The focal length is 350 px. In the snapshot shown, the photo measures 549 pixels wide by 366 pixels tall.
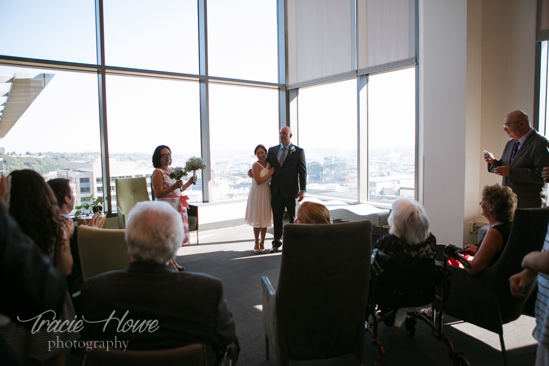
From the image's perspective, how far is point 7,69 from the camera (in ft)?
16.2

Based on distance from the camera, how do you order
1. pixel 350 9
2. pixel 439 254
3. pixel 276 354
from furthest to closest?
pixel 350 9 → pixel 439 254 → pixel 276 354

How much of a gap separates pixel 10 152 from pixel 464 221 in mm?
6301

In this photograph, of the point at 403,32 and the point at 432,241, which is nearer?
the point at 432,241

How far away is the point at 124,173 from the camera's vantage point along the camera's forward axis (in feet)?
19.2

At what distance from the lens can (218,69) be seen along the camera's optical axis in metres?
6.68

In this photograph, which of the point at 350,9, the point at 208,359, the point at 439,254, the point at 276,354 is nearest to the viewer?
the point at 208,359

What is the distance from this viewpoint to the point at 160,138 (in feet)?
20.5

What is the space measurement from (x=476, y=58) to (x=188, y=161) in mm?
3944

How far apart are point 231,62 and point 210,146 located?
1.68m

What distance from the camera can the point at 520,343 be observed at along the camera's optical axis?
253 centimetres

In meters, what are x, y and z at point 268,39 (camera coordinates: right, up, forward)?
(-0.12, 2.94, 7.18)

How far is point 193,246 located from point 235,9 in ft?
14.9

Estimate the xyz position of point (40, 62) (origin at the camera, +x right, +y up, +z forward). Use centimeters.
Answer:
(-340, 175, 508)

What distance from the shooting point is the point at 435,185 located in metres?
4.82

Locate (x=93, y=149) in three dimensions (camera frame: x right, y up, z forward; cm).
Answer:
(-290, 54, 560)

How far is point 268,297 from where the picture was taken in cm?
210

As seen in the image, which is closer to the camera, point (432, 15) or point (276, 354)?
point (276, 354)

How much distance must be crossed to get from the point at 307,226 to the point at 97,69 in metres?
5.19

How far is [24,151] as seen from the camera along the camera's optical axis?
5070 mm

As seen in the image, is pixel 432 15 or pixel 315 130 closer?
pixel 432 15

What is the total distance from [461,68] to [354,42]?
203 cm

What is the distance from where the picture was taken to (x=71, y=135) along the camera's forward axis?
5406 millimetres
